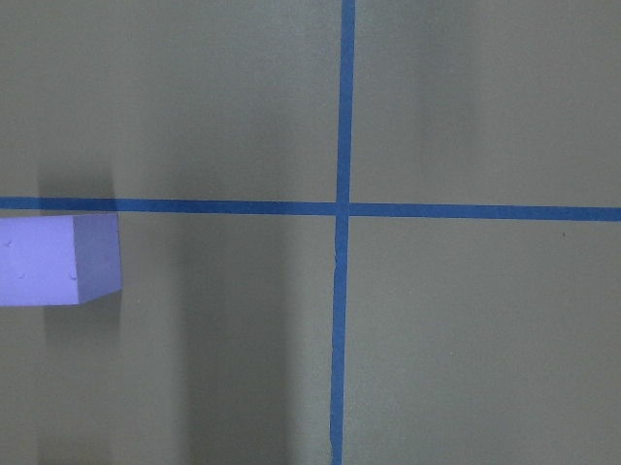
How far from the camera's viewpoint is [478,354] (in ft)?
1.128

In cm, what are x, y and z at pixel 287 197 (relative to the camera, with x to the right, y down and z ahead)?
(-1.8, -2.6, 34.8)

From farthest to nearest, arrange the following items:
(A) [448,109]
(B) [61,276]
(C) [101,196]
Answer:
(C) [101,196], (A) [448,109], (B) [61,276]

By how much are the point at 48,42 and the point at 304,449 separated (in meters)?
0.383

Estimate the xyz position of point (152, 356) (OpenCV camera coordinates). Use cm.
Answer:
(-12.7, 10.1, 36.1)

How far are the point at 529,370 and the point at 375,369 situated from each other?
0.117 metres

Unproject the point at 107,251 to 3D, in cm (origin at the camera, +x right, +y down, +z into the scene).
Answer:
(-15.4, 1.6, 33.9)

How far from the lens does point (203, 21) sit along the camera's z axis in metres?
0.345

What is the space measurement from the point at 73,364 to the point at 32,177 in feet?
0.512

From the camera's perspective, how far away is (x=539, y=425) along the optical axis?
13.53 inches

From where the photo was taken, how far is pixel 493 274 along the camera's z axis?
0.340 m

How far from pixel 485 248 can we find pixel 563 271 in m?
0.060

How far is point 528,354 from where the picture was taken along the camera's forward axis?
1.120 feet

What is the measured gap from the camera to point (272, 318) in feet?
1.159

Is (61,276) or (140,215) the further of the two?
(140,215)

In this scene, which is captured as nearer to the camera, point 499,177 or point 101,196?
point 499,177

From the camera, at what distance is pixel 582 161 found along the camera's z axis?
1.086ft

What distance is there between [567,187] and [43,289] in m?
0.380

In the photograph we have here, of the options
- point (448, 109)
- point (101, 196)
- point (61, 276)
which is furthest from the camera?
point (101, 196)

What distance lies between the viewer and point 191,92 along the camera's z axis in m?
0.348

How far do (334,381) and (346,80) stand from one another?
0.765 feet

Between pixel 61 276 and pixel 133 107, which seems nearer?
pixel 61 276

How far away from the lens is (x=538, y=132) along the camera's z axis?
332 mm
